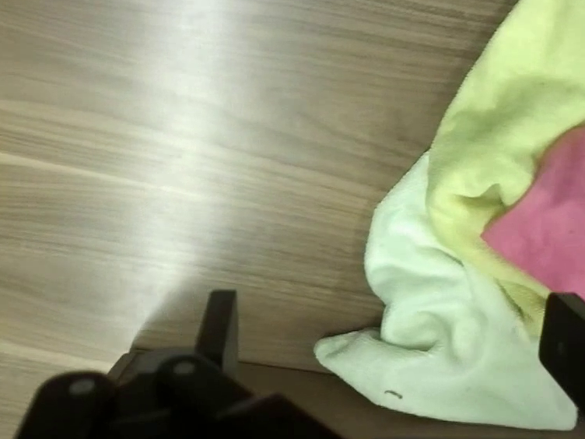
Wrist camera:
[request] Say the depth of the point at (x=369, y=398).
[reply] Approx. 42.7 centimeters
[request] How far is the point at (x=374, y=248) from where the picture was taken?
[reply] Approx. 41.2 centimeters
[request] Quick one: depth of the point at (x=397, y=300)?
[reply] Approx. 40.2 centimeters
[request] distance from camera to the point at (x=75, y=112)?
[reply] Approx. 42.4 centimeters
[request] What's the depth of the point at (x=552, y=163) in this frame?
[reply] Approx. 34.9 centimeters
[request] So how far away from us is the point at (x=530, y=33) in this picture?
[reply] Approx. 37.4 centimeters
